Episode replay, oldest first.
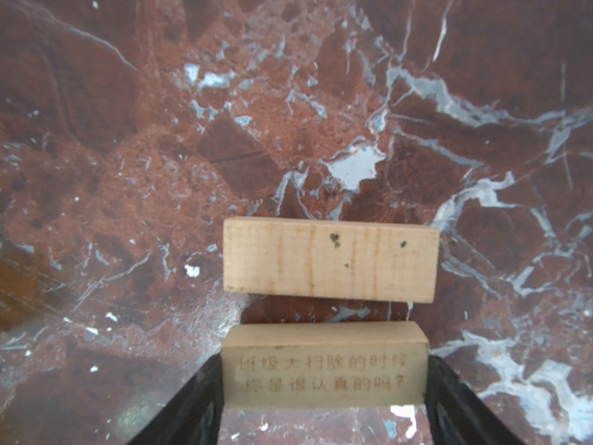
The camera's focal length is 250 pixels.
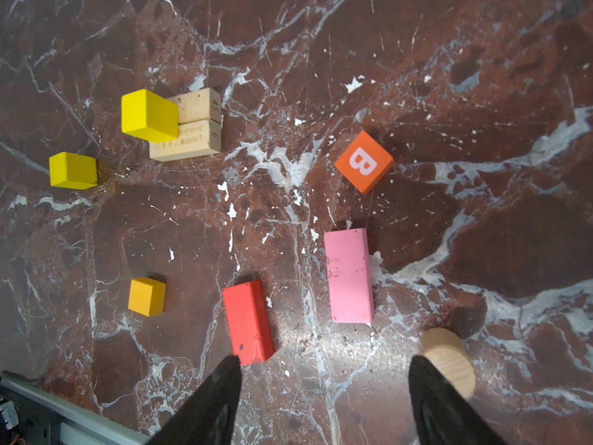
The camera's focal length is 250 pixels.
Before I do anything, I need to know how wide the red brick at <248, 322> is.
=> about 3.3 cm
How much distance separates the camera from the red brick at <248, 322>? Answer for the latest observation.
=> about 20.4 cm
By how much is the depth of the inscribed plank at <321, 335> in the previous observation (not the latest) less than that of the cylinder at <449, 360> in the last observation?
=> 4.5 cm
